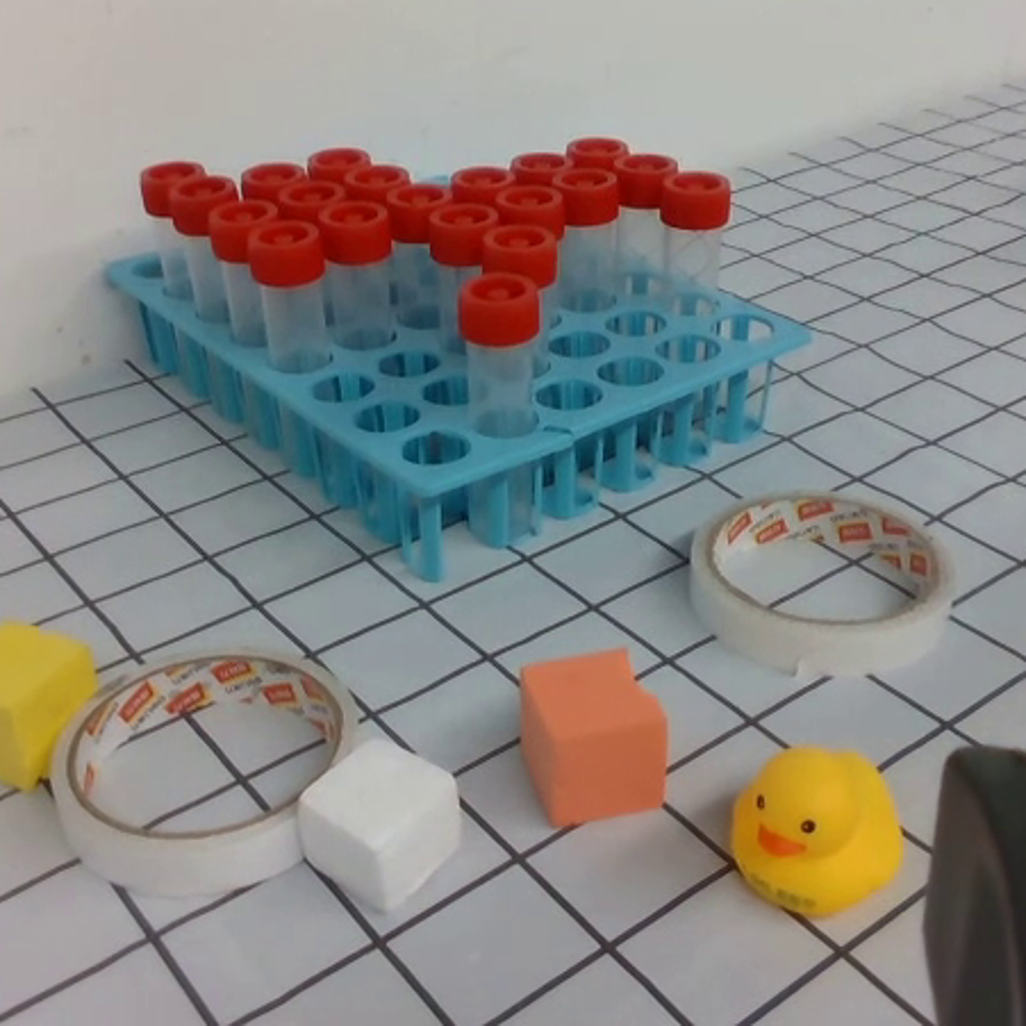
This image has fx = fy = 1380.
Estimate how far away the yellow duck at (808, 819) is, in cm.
36.6
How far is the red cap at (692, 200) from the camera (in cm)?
58.9
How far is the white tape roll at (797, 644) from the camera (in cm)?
48.5
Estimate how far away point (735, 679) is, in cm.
47.7
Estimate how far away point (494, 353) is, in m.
0.502
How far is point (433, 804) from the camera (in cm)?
39.2
